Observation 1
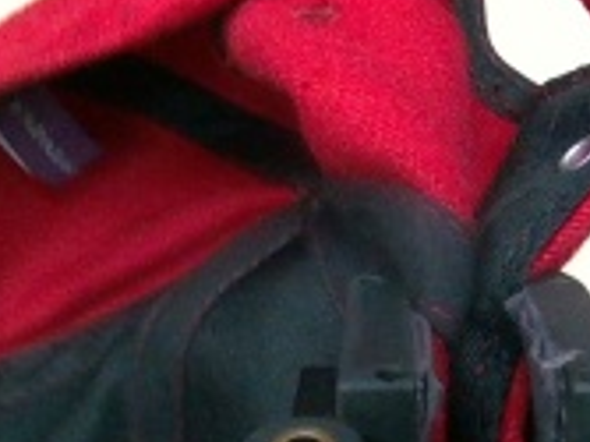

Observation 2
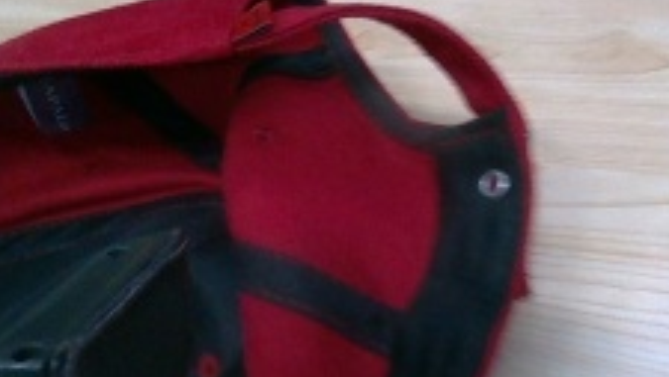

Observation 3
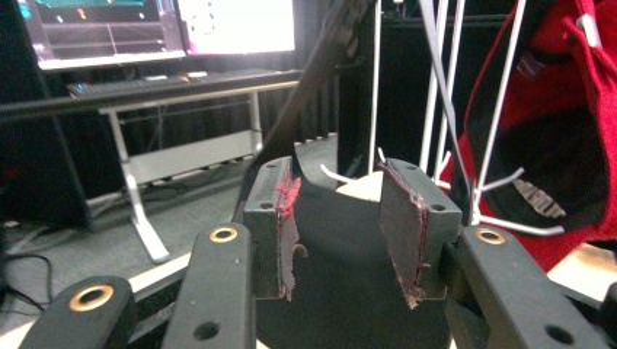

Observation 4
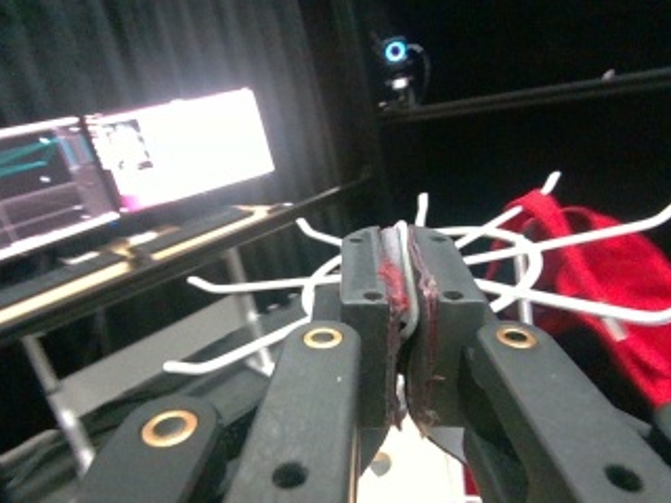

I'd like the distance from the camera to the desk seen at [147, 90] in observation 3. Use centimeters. 102.8 centimetres
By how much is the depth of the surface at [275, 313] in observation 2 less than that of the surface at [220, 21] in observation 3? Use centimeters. 142.1 centimetres
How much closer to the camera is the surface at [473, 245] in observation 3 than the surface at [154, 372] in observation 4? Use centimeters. 168.0 centimetres
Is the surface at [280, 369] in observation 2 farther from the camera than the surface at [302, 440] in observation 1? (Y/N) Y
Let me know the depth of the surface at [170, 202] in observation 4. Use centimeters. 168.7 centimetres
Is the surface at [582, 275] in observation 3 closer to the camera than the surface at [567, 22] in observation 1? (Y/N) N
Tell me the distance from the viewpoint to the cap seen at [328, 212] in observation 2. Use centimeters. 19.3 centimetres
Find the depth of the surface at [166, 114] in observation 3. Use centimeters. 192.0 centimetres
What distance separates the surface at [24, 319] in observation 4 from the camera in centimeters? 95.8 centimetres
